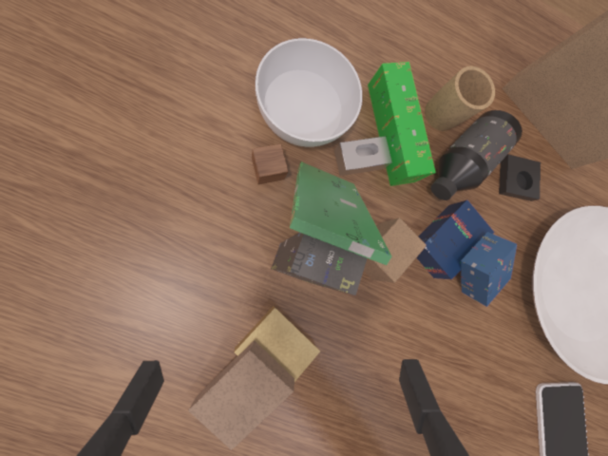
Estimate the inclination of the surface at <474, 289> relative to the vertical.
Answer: 0 deg.
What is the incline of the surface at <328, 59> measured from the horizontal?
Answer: 79 deg.
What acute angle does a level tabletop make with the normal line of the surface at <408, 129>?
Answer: 90 deg.
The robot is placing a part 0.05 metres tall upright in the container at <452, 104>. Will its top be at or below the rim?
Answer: Yes.
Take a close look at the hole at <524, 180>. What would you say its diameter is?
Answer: 0.03 metres.
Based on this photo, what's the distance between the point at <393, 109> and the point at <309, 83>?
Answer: 0.12 metres.
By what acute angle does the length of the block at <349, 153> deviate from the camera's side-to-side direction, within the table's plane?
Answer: 13 deg.
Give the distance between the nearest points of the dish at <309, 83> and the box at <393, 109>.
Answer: 0.04 metres.
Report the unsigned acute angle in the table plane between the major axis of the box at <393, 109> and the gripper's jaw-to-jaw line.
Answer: 79 deg.
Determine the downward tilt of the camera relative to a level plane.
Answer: 77 deg.
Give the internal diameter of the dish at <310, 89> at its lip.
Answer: 0.13 metres.
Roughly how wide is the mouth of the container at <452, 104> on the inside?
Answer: 0.05 metres.
